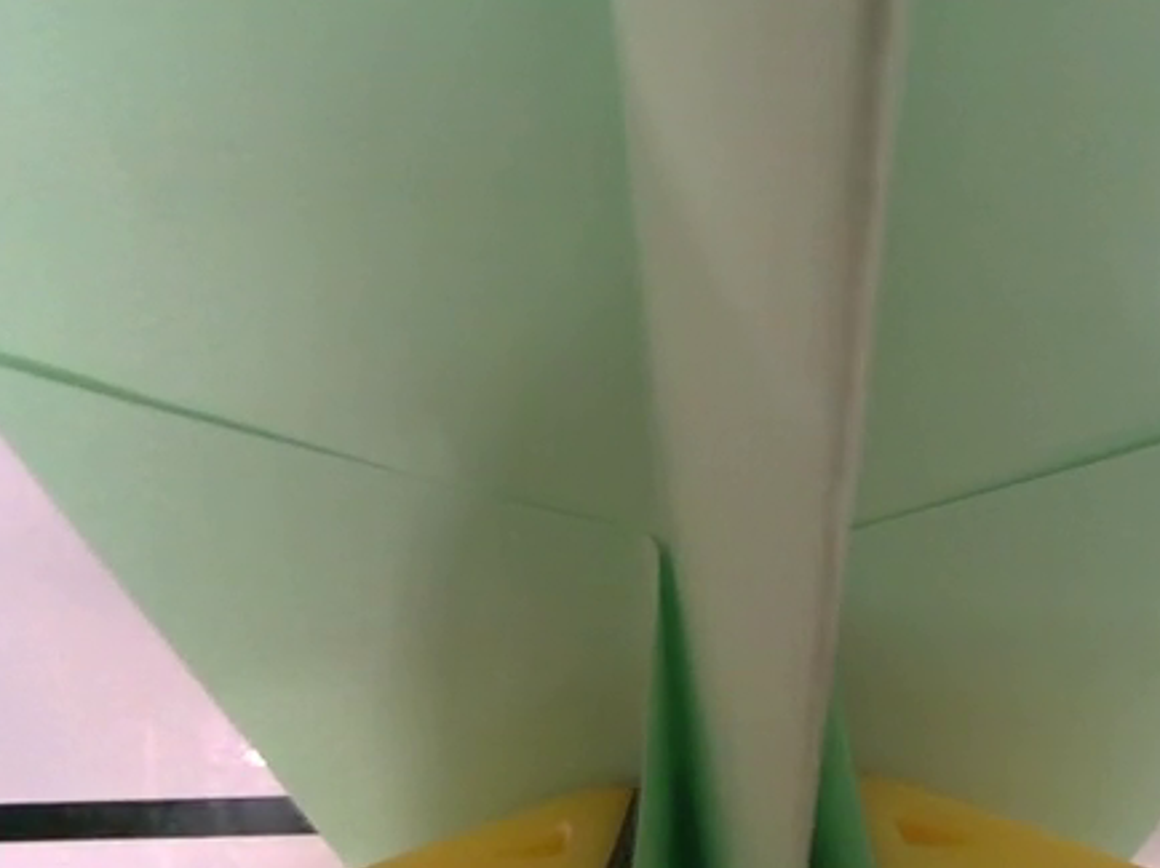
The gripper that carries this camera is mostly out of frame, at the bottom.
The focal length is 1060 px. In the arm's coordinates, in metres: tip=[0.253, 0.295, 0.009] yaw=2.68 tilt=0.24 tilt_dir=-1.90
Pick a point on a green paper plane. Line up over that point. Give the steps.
Green paper plane: at (394, 196)
Going straight down, the gripper lands at: (733, 836)
Error right in the image ≈ -0.024 m
Error up in the image ≈ 0.056 m
Image right, in the arm's axes = (cos(yaw), sin(yaw)) = (cos(2.68), sin(2.68)) = (-0.895, 0.445)
Image up, in the arm's axes = (-sin(yaw), cos(yaw)) = (-0.445, -0.895)
Move = error right × image right + error up × image up = -0.024 × (-0.895, 0.445) + 0.056 × (-0.445, -0.895) = (-0.003, -0.061) m
Goal = tip + move = (0.253, 0.295) + (-0.003, -0.061) = (0.250, 0.234) m
Length of the move = √((-0.003)² + (-0.061)²) = 0.061 m
Already lined up (within 0.02 m)? 0.061 ≥ 0.02, so no
